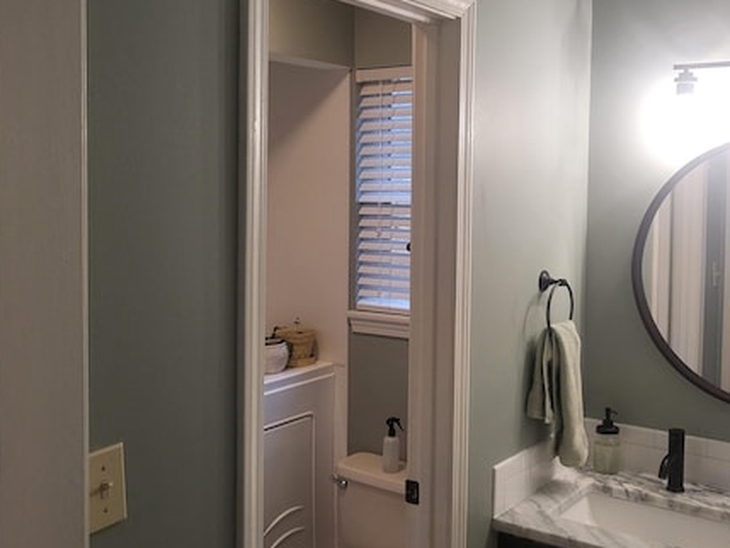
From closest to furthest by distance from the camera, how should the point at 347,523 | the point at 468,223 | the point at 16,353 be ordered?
1. the point at 16,353
2. the point at 468,223
3. the point at 347,523

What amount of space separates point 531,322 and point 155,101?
1.40 m

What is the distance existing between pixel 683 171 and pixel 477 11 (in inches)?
33.4

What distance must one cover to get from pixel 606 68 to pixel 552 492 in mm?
1308

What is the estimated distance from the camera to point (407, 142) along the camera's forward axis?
3090 millimetres

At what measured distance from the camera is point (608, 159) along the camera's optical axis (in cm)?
250

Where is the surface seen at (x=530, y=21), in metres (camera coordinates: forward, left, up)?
(2.19, -0.46, 0.70)

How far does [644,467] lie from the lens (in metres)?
2.48

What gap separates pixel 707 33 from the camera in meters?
2.28

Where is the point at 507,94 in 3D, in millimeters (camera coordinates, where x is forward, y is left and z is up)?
(2114, -382, 480)

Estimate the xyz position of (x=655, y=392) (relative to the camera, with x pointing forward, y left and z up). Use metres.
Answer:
(2.45, -0.90, -0.36)

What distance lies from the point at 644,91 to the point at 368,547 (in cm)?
189

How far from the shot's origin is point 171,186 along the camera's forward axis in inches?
50.5

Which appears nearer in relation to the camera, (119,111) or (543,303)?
(119,111)

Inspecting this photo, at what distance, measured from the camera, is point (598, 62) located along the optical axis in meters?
2.49

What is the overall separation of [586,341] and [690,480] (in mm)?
513

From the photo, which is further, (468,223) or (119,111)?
(468,223)

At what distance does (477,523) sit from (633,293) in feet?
2.87

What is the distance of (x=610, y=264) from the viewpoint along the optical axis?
2.52 metres

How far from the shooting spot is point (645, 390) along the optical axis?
247 centimetres

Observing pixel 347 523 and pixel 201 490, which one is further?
pixel 347 523

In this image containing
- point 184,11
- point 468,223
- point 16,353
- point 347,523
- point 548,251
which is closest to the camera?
point 16,353

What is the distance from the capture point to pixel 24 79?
102cm
